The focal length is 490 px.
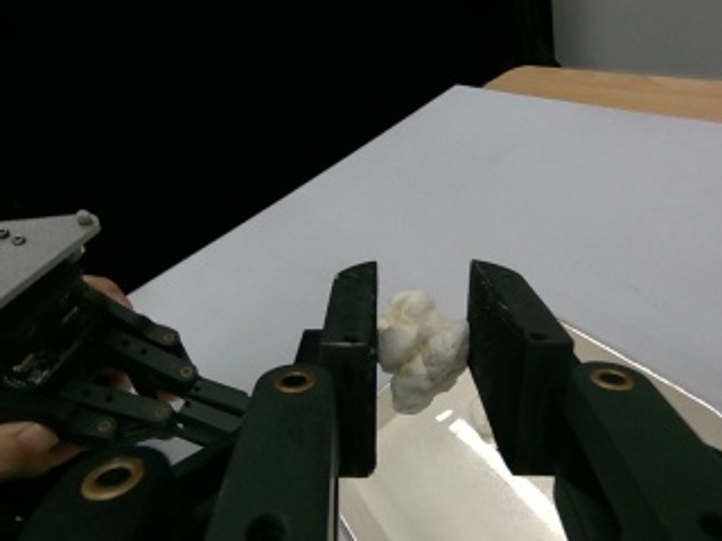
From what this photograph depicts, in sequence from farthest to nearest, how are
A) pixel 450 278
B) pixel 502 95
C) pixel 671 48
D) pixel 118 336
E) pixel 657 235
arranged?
pixel 671 48, pixel 502 95, pixel 450 278, pixel 657 235, pixel 118 336

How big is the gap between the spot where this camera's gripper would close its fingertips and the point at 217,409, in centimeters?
15.3

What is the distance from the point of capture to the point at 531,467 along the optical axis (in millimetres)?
74

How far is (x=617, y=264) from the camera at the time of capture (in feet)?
0.963

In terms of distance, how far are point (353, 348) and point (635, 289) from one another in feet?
0.842

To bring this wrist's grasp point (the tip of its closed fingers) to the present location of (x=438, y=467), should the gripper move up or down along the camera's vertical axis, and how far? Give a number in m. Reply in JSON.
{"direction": "down", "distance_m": 0.092}

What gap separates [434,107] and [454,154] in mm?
134

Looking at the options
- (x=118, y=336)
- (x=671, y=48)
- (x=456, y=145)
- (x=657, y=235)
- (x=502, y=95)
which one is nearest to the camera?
(x=118, y=336)

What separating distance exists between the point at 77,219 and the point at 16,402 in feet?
0.260

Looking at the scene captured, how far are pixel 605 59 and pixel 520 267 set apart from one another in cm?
96.4

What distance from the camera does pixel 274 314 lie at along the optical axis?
40.2 cm

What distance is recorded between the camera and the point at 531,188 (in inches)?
15.25

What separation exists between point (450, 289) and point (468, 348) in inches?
9.81

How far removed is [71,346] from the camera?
0.222 meters

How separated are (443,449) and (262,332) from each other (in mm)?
189

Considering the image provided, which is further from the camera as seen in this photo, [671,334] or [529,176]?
[529,176]

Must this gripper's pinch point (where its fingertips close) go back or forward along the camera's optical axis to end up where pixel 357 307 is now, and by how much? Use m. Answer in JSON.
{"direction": "back", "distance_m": 0.026}

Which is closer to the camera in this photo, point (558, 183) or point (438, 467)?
point (438, 467)

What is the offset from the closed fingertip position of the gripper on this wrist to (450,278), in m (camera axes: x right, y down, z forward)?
(0.050, -0.001, 0.236)

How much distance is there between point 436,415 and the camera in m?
0.265

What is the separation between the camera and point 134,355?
0.231 meters

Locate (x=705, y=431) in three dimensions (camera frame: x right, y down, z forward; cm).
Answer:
(14.2, 6.7, 19.5)

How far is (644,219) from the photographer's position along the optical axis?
312 millimetres

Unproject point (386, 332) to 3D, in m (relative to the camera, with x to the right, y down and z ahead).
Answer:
(0.005, 0.011, 0.091)

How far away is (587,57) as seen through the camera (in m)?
1.089

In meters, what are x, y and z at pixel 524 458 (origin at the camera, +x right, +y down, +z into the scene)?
(0.025, 0.029, 0.074)

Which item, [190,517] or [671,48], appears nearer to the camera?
[190,517]
